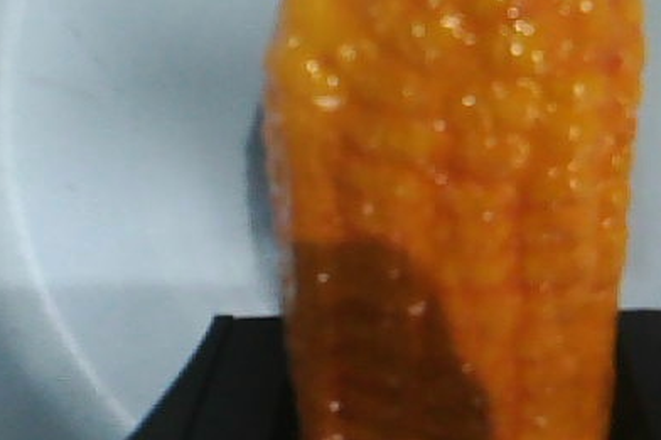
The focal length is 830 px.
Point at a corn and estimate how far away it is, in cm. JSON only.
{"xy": [454, 63], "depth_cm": 8.1}
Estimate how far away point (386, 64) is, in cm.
8.1
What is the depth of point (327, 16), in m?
0.082
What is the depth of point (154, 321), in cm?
14.5
